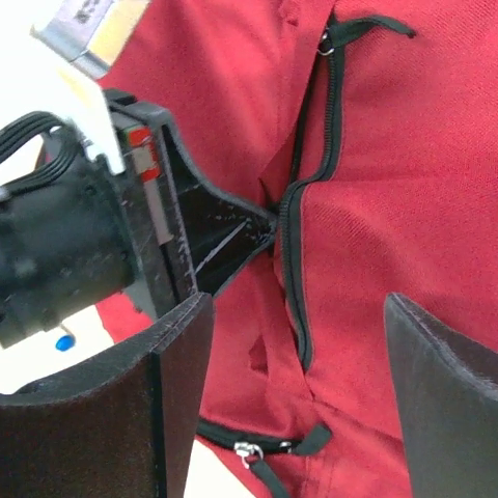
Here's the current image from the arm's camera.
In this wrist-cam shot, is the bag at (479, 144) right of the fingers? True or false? True
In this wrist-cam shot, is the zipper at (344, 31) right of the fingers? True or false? True
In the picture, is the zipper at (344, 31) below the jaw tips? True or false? False
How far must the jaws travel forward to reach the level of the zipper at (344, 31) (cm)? Around 13.4 centimetres
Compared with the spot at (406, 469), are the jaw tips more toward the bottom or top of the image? Top
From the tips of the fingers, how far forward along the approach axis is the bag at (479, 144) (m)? Around 0.071 metres
